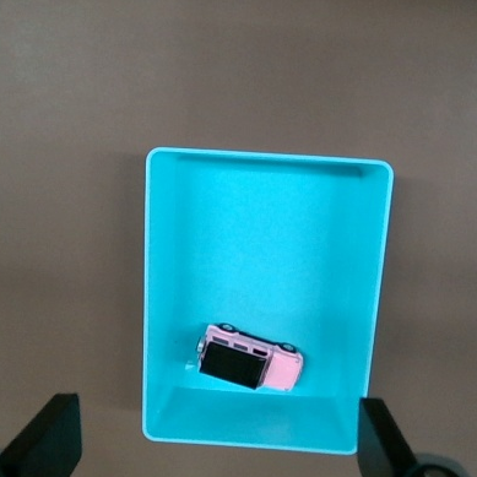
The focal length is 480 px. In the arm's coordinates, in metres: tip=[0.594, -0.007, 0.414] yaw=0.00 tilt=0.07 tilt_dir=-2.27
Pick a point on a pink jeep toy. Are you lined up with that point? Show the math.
Pink jeep toy: pixel (242, 358)
Where the gripper would land: (256, 228)
Error right in the image: about -0.018 m
Error up in the image: about -0.146 m
Image right, in the arm's axes = (cos(yaw), sin(yaw)) = (cos(0.00), sin(0.00)) = (1.000, 0.000)
Image up, in the arm's axes = (-sin(yaw), cos(yaw)) = (0.000, 1.000)
Move = error right * image right + error up * image up = -0.018 * (1.000, 0.000) + (-0.146) * (0.000, 1.000) = (-0.018, -0.146) m
New position = tip + move = (0.594, -0.007) + (-0.018, -0.146) = (0.576, -0.153) m
Distance to move = sqrt((-0.018)^2 + (-0.146)^2) = 0.147 m
Lined up (within 0.02 m)? 0.147 >= 0.02, so no
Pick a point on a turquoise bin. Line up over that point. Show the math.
Turquoise bin: pixel (266, 242)
Where the gripper would land: (256, 228)
Error right in the image: about 0.012 m
Error up in the image: about -0.017 m
Image right, in the arm's axes = (cos(yaw), sin(yaw)) = (cos(0.00), sin(0.00)) = (1.000, 0.000)
Image up, in the arm's axes = (-sin(yaw), cos(yaw)) = (0.000, 1.000)
Move = error right * image right + error up * image up = 0.012 * (1.000, 0.000) + (-0.017) * (0.000, 1.000) = (0.012, -0.017) m
New position = tip + move = (0.594, -0.007) + (0.012, -0.017) = (0.606, -0.024) m
Distance to move = sqrt(0.012^2 + (-0.017)^2) = 0.021 m
Lined up already (within 0.02 m)? 0.021 >= 0.02, so no
